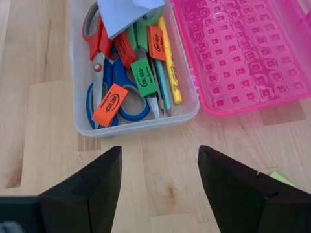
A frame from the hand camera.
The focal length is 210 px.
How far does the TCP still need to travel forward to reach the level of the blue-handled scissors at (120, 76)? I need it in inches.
6.3 in.

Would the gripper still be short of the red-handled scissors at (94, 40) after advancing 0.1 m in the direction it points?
Yes.

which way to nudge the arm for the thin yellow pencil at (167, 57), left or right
Right.

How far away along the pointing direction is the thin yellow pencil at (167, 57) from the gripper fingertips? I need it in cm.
17.6 cm.

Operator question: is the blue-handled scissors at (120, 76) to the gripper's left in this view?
Yes.

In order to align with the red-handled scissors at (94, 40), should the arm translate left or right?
Left.

